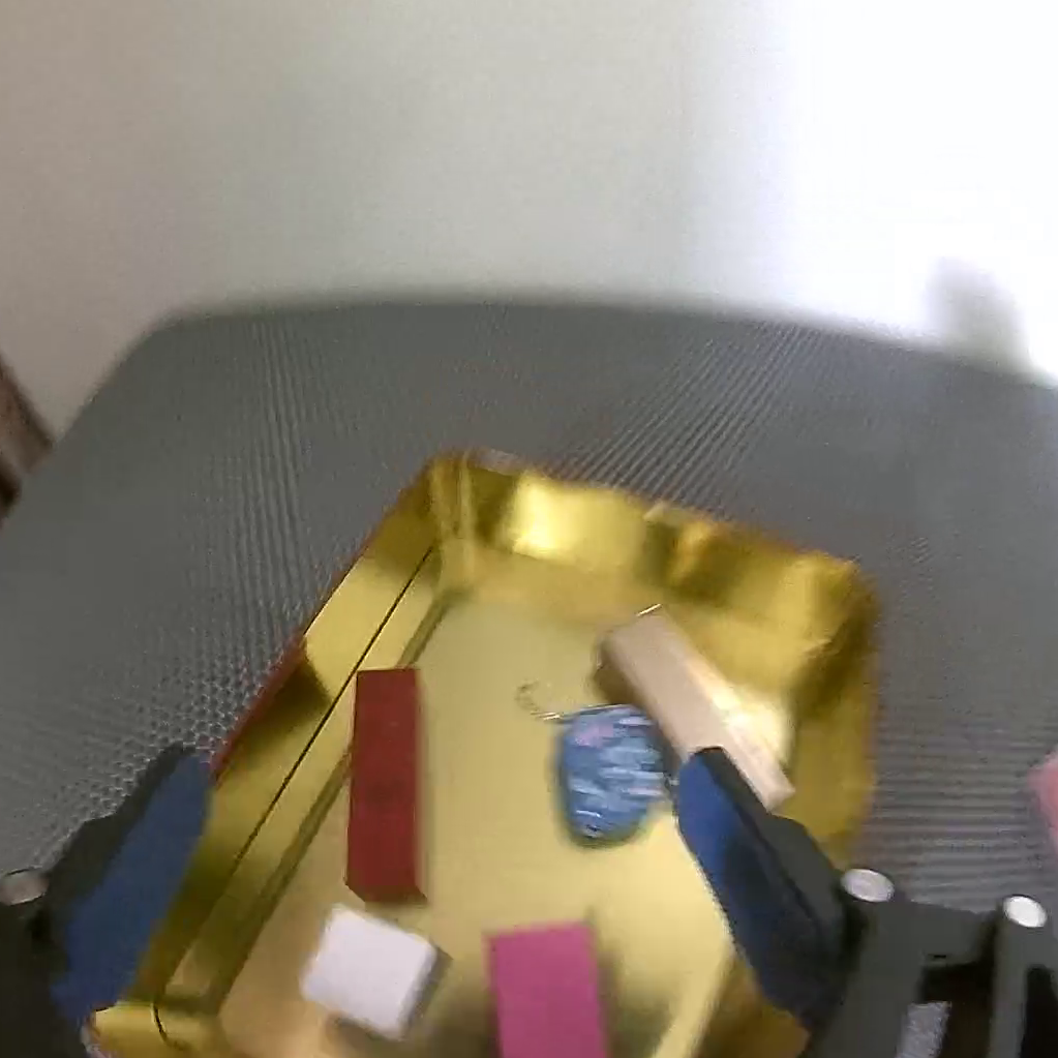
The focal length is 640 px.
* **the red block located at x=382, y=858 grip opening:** 23 mm.
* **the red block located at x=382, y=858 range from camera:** 189 mm.
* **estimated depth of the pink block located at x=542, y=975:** 164 mm.
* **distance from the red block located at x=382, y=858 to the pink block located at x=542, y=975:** 63 mm.
